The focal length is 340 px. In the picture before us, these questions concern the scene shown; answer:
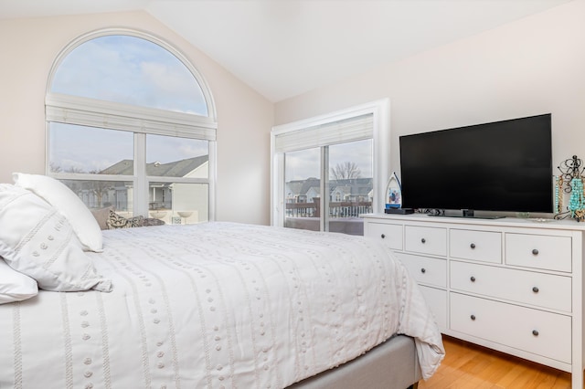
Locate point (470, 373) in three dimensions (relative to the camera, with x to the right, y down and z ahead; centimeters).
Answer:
(106, 107, 201)

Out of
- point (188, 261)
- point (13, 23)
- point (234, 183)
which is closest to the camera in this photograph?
point (188, 261)

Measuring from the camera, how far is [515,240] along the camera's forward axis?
2.07m

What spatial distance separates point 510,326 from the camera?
6.86ft

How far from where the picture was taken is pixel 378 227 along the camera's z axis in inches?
113

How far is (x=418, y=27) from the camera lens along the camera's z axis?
2.83 meters

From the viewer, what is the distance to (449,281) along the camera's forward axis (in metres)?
2.39

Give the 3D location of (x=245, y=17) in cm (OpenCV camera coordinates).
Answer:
(-47, -175, 334)

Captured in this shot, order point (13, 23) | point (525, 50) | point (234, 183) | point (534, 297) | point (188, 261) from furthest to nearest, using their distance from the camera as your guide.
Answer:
point (234, 183) > point (13, 23) > point (525, 50) > point (534, 297) > point (188, 261)

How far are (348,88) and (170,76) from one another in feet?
6.85

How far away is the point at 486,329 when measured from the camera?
219 centimetres

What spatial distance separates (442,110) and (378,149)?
68 centimetres

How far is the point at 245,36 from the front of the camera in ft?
11.9

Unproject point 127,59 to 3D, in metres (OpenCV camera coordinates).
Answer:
(-1.80, -1.47, 3.68)

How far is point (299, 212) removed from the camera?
4.45 meters

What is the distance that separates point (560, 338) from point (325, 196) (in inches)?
102

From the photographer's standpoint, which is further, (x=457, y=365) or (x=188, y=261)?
(x=457, y=365)

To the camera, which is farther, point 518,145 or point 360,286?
point 518,145

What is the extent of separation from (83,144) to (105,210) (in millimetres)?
786

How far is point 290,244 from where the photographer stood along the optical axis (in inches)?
63.8

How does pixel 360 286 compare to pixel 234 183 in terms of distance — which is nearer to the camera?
pixel 360 286

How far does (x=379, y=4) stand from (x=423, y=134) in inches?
44.2

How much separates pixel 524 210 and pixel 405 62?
1740mm
